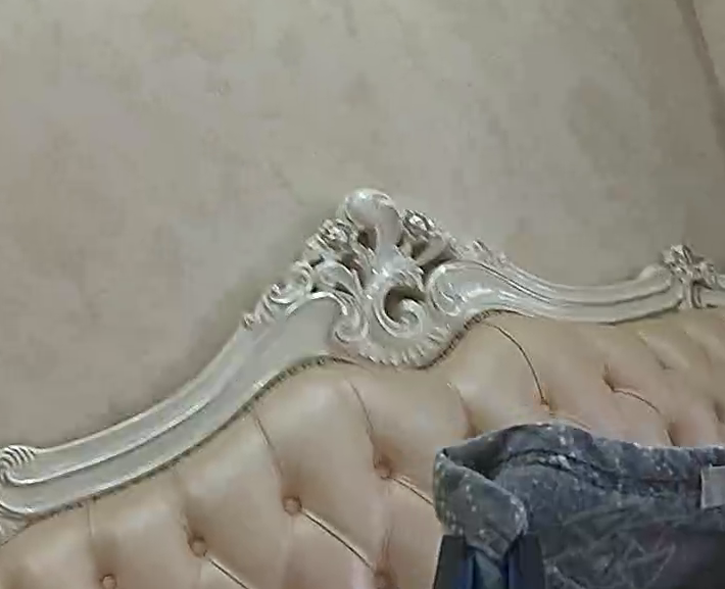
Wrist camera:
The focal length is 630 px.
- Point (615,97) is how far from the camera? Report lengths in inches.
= 52.8
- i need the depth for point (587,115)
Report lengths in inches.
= 50.9
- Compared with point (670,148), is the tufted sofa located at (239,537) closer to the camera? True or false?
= true
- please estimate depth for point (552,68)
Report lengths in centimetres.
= 128.7
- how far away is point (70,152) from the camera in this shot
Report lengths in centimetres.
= 92.2
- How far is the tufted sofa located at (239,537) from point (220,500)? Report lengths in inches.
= 2.0
